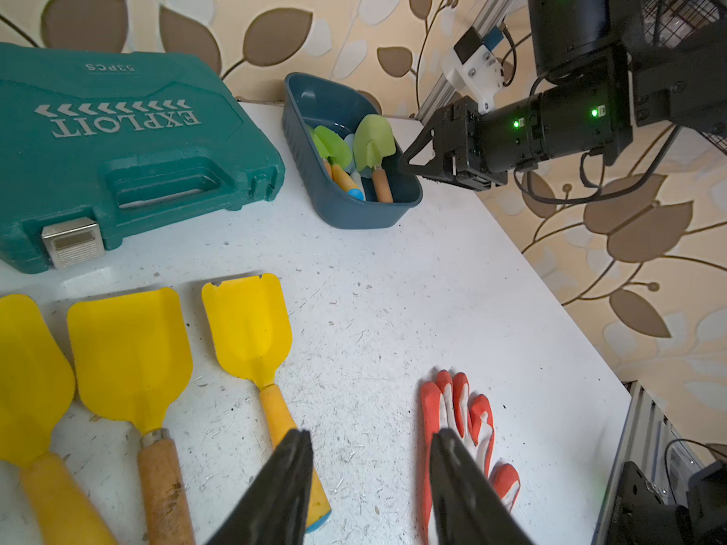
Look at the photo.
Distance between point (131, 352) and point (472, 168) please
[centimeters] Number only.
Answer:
32.7
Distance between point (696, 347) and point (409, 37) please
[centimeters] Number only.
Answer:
74.7
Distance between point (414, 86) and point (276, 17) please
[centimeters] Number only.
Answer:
35.9
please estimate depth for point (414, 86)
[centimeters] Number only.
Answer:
69.6
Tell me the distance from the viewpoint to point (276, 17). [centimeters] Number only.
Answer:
43.7
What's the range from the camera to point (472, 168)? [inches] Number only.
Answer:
11.6
